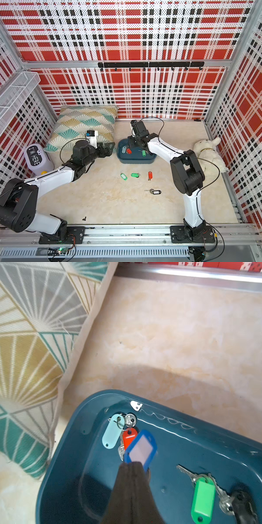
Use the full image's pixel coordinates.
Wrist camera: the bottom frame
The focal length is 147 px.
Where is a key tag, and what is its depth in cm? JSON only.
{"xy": [142, 447], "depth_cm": 19.9}
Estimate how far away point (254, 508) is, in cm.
16.0
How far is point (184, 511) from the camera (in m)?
0.18
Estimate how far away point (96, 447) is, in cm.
21.8
